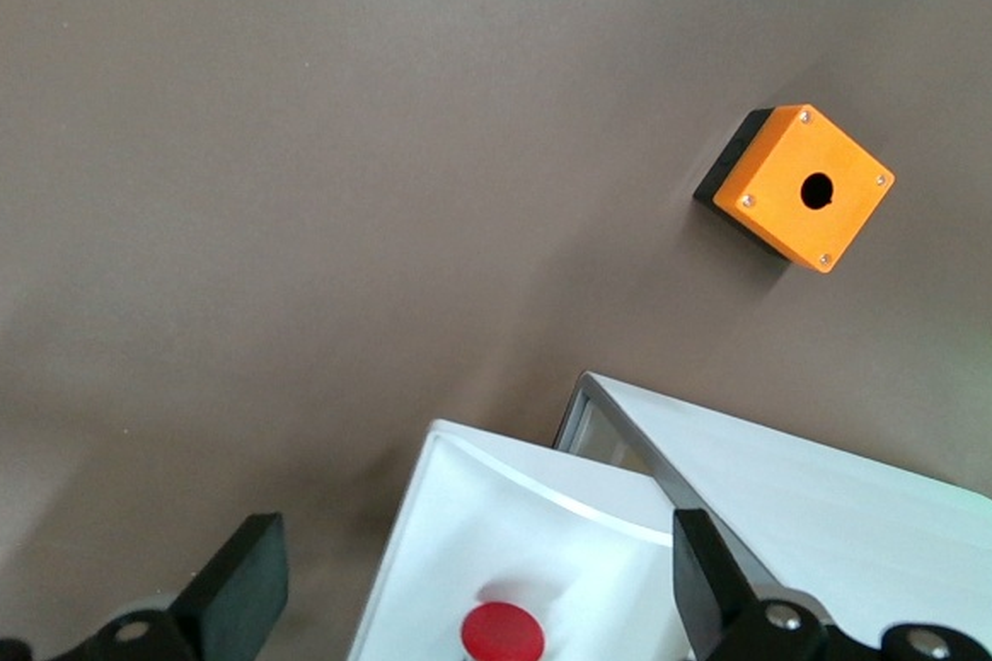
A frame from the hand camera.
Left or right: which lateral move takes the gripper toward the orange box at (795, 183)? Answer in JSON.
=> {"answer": "right"}
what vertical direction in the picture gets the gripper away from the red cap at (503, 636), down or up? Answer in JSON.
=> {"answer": "up"}
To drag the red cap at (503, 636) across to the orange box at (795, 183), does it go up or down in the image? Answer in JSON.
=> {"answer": "up"}
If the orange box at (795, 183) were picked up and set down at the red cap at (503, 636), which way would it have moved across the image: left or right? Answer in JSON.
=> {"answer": "left"}
